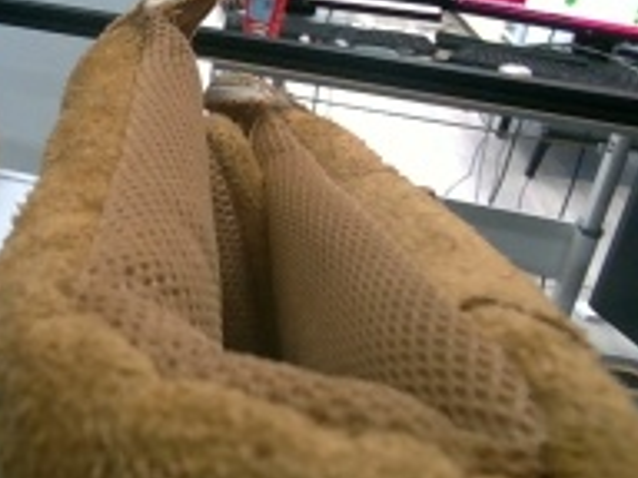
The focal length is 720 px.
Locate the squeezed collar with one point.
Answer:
(270, 313)

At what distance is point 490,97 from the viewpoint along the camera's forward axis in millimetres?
1040

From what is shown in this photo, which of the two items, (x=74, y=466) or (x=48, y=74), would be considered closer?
(x=74, y=466)

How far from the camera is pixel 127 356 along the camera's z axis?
0.06 metres

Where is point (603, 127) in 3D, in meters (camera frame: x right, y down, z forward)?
(0.372, -0.152, 1.058)

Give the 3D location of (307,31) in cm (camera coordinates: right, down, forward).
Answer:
(-2.9, -43.2, 151.2)

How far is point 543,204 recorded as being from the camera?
1.95m

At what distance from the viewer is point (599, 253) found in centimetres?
199.1

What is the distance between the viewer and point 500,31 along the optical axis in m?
1.64

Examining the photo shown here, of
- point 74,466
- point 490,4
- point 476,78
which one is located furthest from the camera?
point 490,4

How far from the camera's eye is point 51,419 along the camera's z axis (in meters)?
0.05

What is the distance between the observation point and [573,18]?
157.3cm

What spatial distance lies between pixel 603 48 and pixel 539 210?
0.48 m

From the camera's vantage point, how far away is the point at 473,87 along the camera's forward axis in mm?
1038

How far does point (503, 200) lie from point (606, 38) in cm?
50.6

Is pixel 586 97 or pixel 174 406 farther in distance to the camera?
pixel 586 97

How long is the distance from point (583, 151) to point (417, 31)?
545 millimetres

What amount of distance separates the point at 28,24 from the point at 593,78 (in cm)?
102.1
